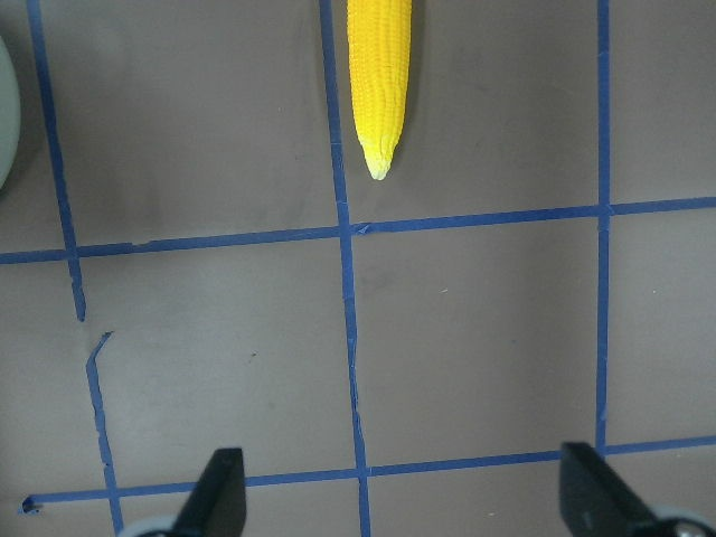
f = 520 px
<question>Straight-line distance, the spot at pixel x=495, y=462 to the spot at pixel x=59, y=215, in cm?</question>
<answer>46.3 centimeters</answer>
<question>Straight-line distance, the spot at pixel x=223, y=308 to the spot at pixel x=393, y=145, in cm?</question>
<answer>20.9 centimeters</answer>
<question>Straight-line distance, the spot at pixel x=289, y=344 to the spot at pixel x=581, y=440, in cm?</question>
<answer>29.9 centimeters</answer>
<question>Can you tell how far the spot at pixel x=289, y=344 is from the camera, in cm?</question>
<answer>48.0 centimeters</answer>
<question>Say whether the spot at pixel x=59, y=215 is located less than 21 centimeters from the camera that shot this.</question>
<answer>No</answer>
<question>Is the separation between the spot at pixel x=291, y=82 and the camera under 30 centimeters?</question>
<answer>No</answer>
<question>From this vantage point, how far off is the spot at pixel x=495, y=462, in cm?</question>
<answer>50.8 centimeters</answer>
